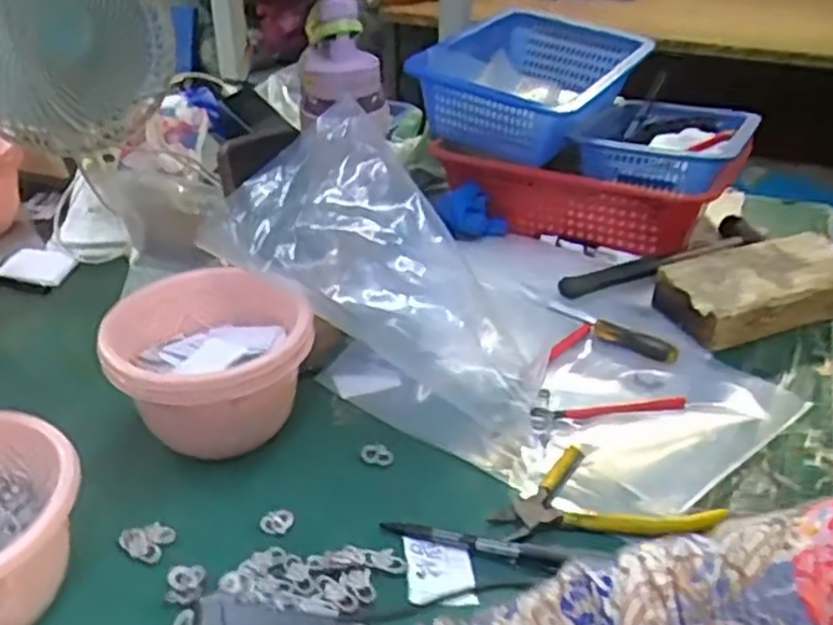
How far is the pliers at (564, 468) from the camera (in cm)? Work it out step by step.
Opposite edges: (492, 519), (728, 513)
True size across the view ≈ 16.2 cm
Apparent size = sqrt((728 - 492)^2 + (519 - 513)^2) = 236 px
Focal length ≈ 770 px
Depth = focal length * true size / apparent size = 770 * 16.2 / 236 = 52.9 cm
